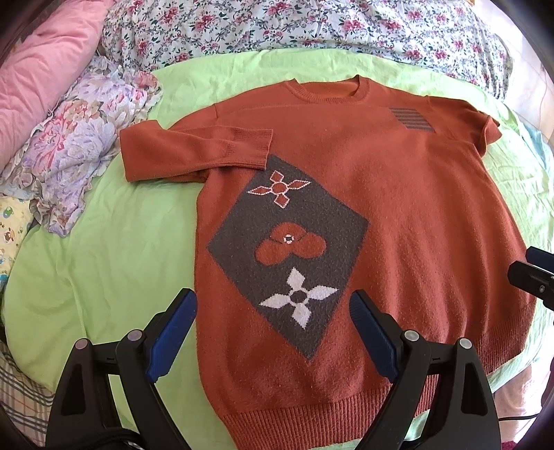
How far does the grey diamond panel at (287, 249) lie from the point of view of this shot, in millimetres?
Answer:
Somewhere near 216 millimeters.
Next: the rust-orange knit sweater at (398, 208) or the spot at pixel (269, 93), which is closer to the camera?
Answer:
The rust-orange knit sweater at (398, 208) is closest.
whether the spot at pixel (436, 245) is farther from the viewer than the spot at pixel (249, 160)
Answer:
No.
